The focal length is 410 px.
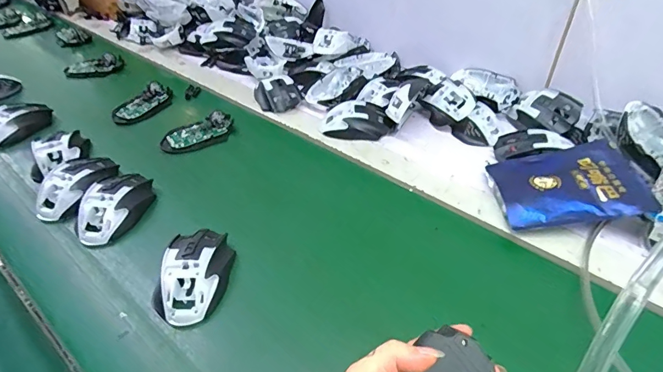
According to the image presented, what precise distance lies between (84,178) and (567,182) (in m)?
0.615

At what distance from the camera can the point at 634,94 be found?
1.880 feet

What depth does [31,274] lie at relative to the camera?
0.486 m

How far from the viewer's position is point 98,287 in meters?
0.460

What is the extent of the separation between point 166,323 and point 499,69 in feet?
2.052

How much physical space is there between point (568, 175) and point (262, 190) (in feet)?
1.529

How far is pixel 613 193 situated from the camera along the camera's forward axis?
0.476m

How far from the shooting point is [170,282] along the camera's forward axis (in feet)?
1.396

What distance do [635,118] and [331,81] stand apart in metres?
0.462

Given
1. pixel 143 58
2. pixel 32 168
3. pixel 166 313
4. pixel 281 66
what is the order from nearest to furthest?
pixel 166 313 < pixel 32 168 < pixel 281 66 < pixel 143 58

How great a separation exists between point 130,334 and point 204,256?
0.103 m

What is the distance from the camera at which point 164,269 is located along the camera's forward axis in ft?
1.417

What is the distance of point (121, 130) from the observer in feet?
2.326

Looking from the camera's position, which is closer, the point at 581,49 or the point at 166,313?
the point at 166,313

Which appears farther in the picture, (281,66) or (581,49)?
(281,66)

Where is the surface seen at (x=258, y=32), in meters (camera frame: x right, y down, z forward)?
(-0.155, -0.324, 0.871)

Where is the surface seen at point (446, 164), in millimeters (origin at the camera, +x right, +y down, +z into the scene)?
(167, -31, 598)

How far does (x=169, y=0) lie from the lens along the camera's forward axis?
926 mm

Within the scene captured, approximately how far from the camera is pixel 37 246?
51.6cm

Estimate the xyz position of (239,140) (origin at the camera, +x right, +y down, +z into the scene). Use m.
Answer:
(-0.151, -0.075, 0.683)

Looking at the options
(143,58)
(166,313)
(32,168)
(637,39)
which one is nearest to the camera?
(166,313)

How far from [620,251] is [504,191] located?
0.447 feet

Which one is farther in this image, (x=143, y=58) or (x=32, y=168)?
(x=143, y=58)
